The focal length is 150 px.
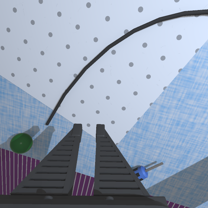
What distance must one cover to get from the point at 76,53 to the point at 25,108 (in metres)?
0.150

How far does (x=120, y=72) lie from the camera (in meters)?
0.233

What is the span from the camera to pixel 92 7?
0.687 feet

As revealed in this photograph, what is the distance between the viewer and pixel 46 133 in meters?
0.297

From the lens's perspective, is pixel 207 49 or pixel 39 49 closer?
pixel 207 49

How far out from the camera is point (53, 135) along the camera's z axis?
29.5 centimetres

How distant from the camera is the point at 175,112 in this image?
9.41 inches

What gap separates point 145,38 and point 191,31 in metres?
0.060

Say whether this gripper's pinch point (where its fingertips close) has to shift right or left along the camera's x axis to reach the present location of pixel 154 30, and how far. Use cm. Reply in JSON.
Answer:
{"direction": "right", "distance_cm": 8.5}

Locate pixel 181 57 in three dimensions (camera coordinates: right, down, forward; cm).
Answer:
(11.2, -6.7, 21.1)

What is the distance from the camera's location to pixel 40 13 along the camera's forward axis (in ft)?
0.734

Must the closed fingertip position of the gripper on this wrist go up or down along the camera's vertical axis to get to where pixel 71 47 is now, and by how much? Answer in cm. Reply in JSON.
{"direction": "up", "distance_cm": 11.3}

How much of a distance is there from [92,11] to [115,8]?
0.032 m

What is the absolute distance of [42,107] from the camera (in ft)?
0.912

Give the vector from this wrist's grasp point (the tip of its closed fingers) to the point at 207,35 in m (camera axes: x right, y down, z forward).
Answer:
(0.154, -0.116, 0.048)

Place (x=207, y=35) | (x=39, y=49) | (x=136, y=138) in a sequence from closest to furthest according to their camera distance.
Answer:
(x=207, y=35) < (x=39, y=49) < (x=136, y=138)

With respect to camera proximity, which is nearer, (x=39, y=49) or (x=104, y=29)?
(x=104, y=29)

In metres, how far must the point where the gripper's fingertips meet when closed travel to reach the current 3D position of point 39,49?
0.172

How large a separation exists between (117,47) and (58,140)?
0.209m

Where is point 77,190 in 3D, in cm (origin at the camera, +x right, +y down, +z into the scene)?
(-27.4, 89.6, 151.6)

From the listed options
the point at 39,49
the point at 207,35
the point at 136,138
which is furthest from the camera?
the point at 136,138

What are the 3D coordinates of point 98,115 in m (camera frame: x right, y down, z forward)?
(-0.011, 0.021, 0.264)

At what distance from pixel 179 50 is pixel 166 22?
0.141ft

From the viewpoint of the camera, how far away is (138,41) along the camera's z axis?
21.4 cm

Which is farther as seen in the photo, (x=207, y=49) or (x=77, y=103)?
(x=77, y=103)

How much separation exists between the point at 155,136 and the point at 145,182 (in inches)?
4.18

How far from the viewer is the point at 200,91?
222mm
